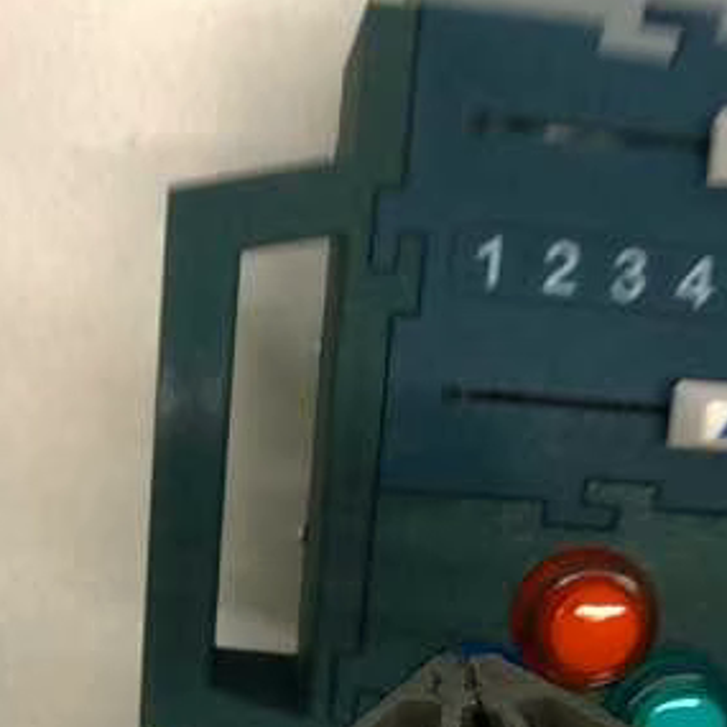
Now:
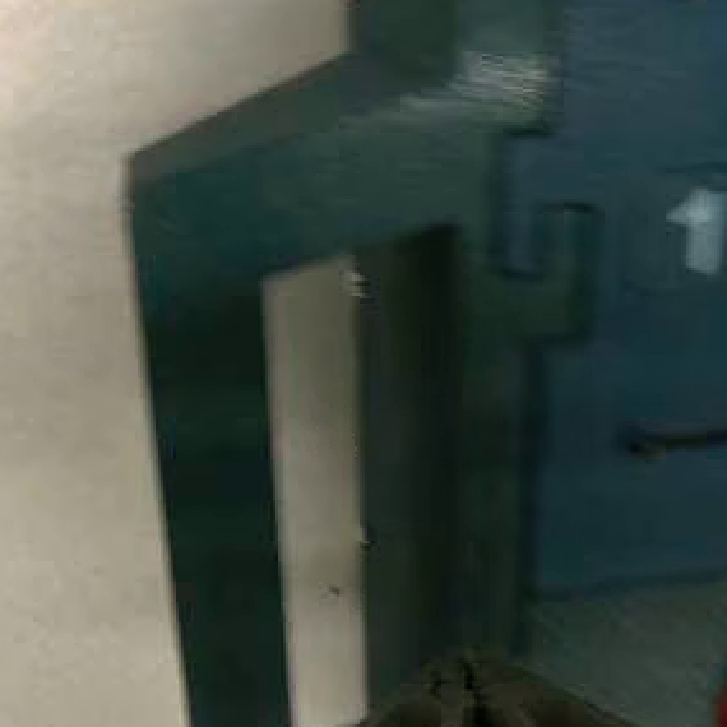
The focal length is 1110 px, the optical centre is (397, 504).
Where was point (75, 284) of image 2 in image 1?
hidden
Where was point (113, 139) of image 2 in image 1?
hidden
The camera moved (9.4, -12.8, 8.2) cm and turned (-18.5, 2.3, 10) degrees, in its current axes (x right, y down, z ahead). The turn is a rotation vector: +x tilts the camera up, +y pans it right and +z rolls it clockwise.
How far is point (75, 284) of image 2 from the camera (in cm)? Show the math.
Same point in image 1: hidden, so can't triangulate
Estimated depth ≈ 20.9 cm
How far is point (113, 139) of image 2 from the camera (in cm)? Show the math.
Same point in image 1: hidden, so can't triangulate
Estimated depth ≈ 19.8 cm
